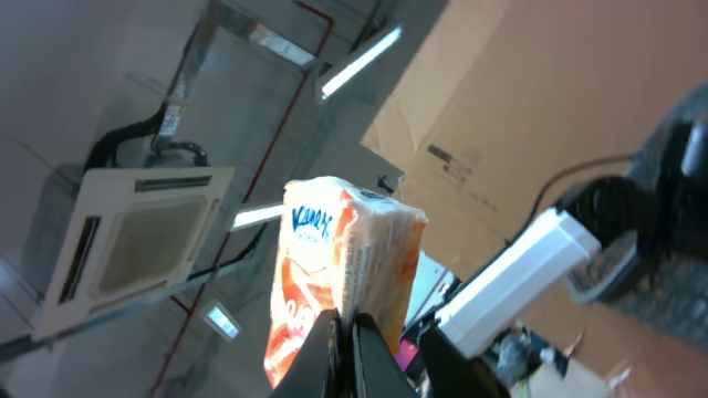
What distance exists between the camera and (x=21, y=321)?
2083 millimetres

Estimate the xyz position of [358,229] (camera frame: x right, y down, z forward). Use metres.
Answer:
(0.002, 0.008, 0.091)

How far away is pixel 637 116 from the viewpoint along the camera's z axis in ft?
2.574

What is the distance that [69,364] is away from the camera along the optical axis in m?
3.170

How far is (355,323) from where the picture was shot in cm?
8.4

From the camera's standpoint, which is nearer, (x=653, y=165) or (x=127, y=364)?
(x=653, y=165)

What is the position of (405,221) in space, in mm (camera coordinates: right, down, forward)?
(16, 7, 104)

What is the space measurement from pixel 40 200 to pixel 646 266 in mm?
2590

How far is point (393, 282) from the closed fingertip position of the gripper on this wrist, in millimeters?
18

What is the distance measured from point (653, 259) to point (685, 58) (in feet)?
2.112

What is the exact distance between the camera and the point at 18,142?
72.17 inches

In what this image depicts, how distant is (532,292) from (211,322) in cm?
423.4

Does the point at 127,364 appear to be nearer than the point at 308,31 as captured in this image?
No

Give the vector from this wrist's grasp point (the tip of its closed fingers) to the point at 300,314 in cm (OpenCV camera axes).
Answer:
(-1.5, 0.0, 1.3)

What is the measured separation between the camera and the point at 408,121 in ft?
3.173

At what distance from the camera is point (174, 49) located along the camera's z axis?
2360 mm

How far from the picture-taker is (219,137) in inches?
131.93

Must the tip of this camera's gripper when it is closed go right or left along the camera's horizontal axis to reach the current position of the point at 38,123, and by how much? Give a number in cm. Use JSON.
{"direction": "left", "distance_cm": 165.0}

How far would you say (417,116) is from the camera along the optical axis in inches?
37.66

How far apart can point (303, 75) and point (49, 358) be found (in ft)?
11.371

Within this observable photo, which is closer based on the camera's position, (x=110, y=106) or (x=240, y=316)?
(x=110, y=106)

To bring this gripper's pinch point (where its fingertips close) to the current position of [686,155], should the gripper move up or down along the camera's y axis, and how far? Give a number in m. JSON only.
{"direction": "up", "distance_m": 0.077}

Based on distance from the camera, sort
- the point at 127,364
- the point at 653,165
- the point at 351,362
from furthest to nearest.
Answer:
the point at 127,364 > the point at 653,165 > the point at 351,362

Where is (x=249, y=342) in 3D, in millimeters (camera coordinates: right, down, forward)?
(-1209, 1724, 4259)

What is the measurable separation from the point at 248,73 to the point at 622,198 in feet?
11.077

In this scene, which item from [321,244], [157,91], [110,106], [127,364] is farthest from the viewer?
[127,364]

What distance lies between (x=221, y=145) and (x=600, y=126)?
10.461 ft
